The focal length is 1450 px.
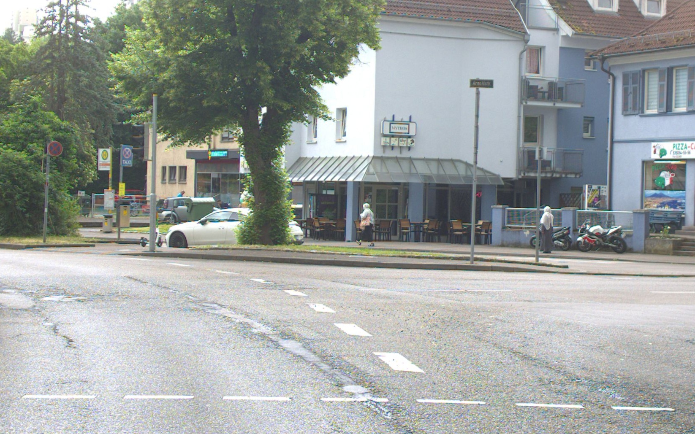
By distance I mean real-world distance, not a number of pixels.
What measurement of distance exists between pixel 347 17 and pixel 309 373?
1083 inches

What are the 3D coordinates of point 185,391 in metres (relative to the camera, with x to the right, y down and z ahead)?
(-1.22, 1.30, 10.87)

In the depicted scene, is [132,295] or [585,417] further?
[132,295]

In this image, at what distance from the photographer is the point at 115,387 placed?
11.0m

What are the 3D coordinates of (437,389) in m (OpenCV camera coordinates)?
(0.70, 1.33, 11.26)

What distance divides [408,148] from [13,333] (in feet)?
139

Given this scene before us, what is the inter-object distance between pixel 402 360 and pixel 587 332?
4.49 meters

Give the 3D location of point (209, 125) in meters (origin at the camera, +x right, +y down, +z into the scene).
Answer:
(-3.68, -2.45, 38.61)

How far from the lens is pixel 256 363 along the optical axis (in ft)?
42.2

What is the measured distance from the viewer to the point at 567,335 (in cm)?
1649

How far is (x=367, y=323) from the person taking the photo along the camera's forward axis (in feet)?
56.2

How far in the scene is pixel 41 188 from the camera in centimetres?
4344

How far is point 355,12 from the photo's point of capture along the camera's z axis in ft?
124

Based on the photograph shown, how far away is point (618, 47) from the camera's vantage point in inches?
2413

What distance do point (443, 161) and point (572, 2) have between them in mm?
9716

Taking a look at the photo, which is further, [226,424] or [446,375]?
[446,375]

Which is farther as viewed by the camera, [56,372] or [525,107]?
[525,107]

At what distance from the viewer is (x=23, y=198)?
43.1 m

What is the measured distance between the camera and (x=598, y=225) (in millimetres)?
48570

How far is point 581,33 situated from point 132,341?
47641 millimetres

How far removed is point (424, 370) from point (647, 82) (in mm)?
42849

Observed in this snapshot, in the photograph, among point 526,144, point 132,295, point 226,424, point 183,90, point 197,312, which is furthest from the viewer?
point 526,144

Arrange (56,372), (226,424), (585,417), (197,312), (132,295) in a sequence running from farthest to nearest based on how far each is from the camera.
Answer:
(132,295) > (197,312) > (56,372) > (585,417) > (226,424)
